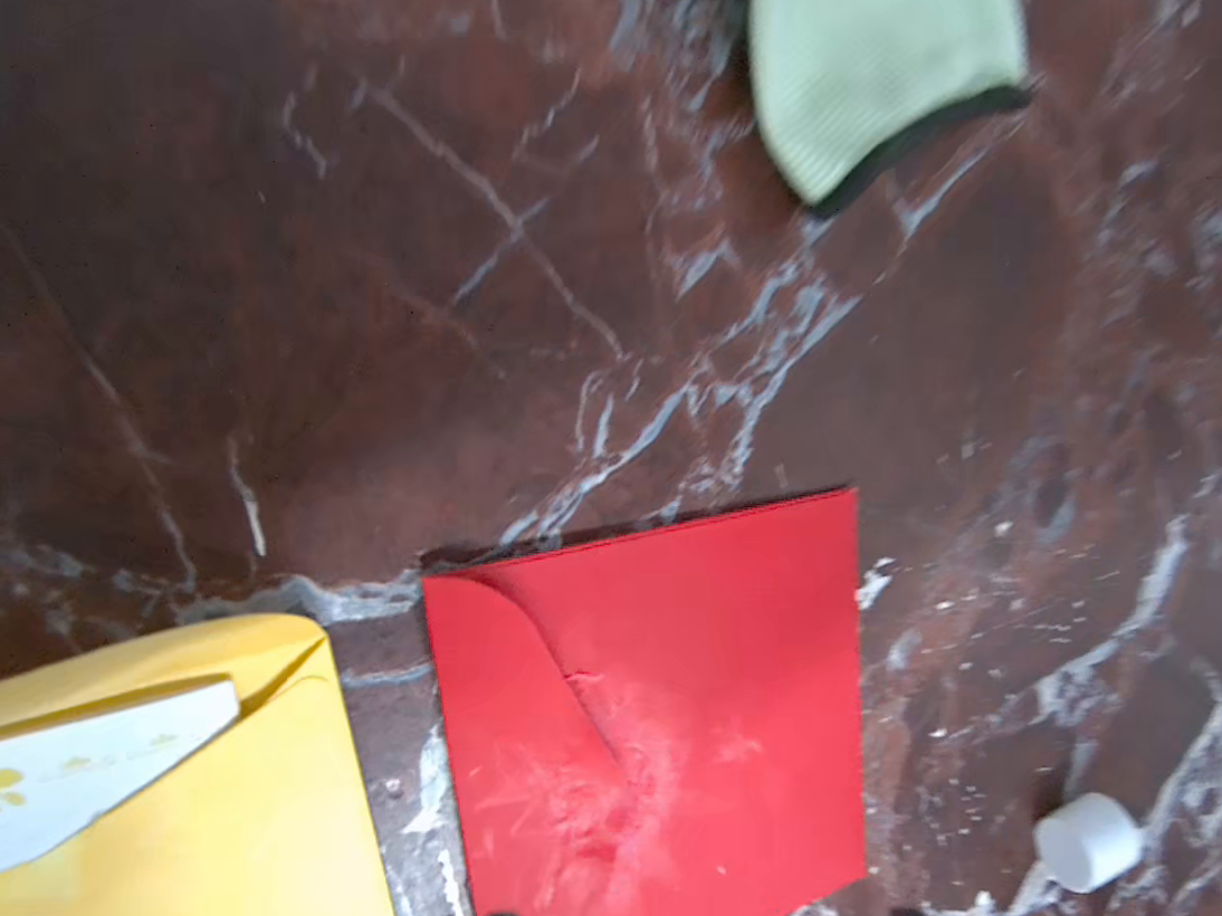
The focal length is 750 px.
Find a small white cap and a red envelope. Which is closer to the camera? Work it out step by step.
Small white cap: at (1090, 847), depth: about 24.2 cm
Red envelope: at (651, 670), depth: about 17.8 cm
Comparison: 17.8 < 24.2
Closer: red envelope
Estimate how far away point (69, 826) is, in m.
0.13
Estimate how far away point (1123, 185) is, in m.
0.23
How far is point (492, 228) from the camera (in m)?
0.15
